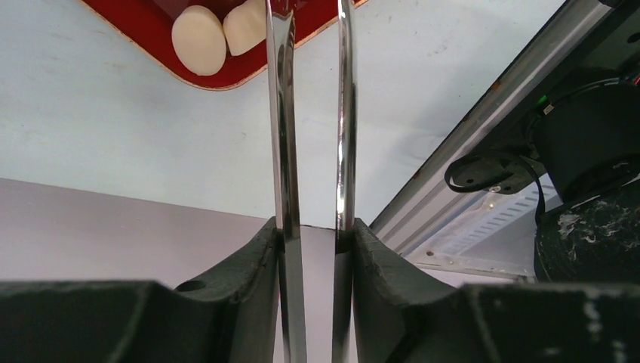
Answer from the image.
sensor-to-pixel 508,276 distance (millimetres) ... 503
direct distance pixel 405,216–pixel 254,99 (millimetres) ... 214
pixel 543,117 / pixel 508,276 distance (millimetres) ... 378
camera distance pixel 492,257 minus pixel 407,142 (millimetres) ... 188
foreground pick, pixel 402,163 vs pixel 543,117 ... pixel 543,117
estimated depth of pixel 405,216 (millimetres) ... 359
